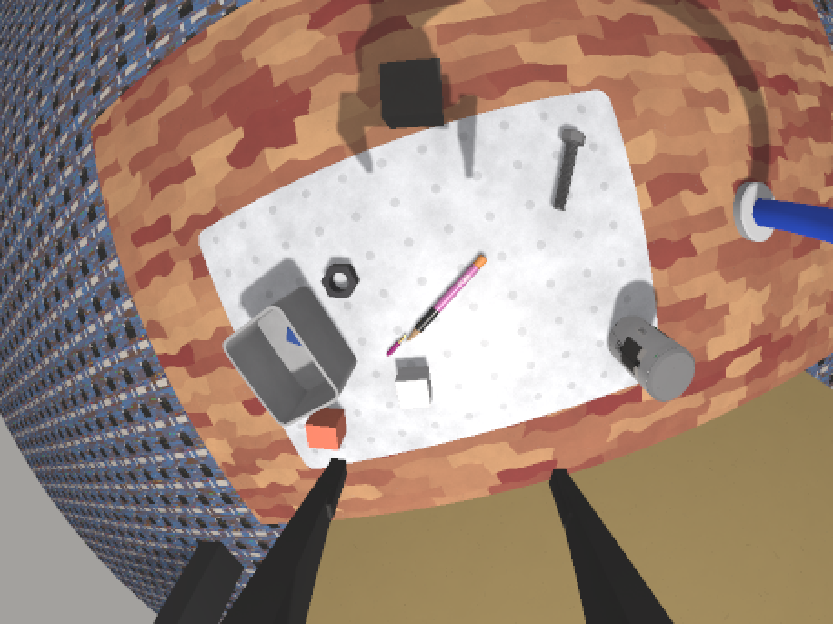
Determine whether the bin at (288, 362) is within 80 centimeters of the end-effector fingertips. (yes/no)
Yes.
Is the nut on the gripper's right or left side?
left
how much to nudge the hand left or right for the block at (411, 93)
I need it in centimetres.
left: 3.4
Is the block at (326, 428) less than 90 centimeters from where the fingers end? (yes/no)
Yes.
